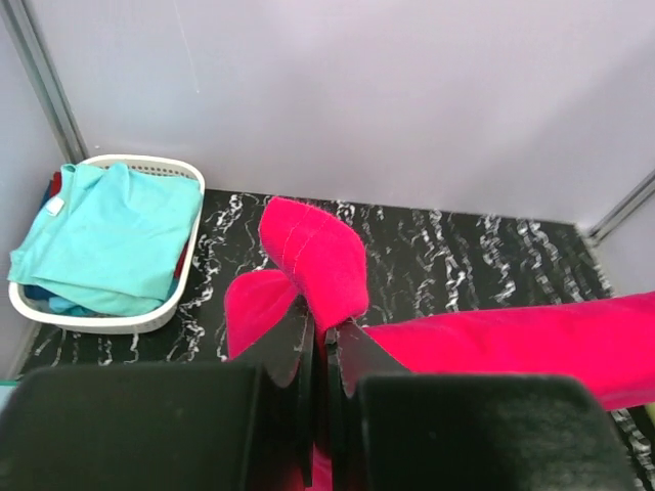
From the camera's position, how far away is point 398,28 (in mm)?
605

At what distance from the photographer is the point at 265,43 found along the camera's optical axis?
61.5cm

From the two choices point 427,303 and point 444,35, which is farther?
point 427,303

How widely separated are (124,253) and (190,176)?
229 mm

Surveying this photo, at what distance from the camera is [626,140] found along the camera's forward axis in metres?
0.794

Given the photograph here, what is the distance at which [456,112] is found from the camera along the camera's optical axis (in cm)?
72.6

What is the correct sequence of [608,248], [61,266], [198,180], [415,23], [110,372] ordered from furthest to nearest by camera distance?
[608,248]
[198,180]
[415,23]
[61,266]
[110,372]

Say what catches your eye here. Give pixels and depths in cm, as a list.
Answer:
- turquoise t-shirt (101, 239): 59.2 cm
- white basket (143, 317): 56.8 cm

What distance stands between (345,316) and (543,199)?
0.959 metres

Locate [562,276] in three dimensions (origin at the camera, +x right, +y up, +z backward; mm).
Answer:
(514, -60, -872)

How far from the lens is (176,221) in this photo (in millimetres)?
644

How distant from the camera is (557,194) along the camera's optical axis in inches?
35.85

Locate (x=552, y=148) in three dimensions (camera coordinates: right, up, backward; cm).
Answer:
(45.3, 20.4, -80.3)

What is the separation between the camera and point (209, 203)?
83.4 centimetres

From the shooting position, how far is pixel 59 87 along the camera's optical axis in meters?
0.649

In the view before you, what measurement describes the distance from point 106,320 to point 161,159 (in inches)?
13.29

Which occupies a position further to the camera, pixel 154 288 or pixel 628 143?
pixel 628 143

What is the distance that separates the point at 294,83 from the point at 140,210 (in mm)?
328
